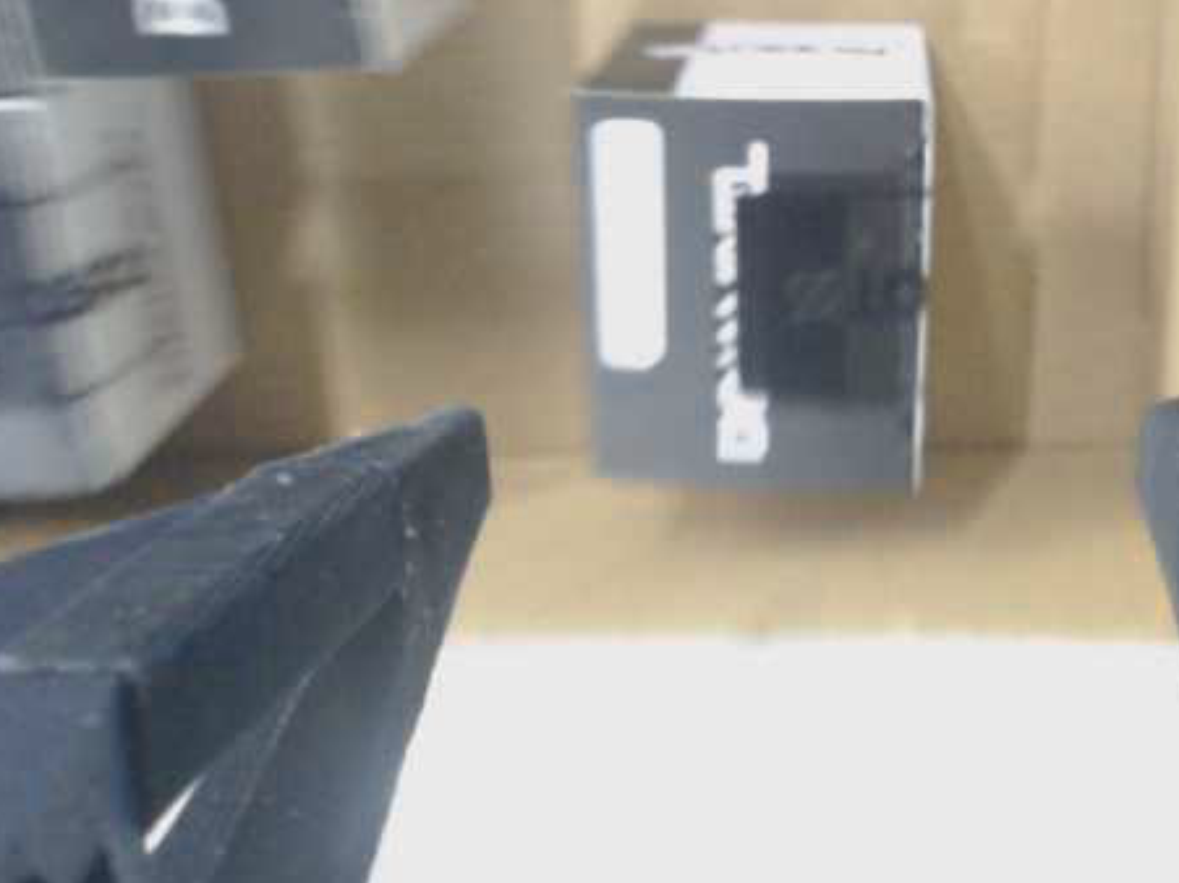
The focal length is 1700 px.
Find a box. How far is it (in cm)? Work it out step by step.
Position in the image: (759, 158)
Opposite edges: (589, 254), (926, 254)
Apparent size = 926 - 589 = 337 px
True size: about 4.9 cm
Distance = focal length * true size / apparent size = 1700 * 4.9 / 337 = 24.7 cm
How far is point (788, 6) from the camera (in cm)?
28.6
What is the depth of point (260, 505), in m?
0.120
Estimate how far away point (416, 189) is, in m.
0.302
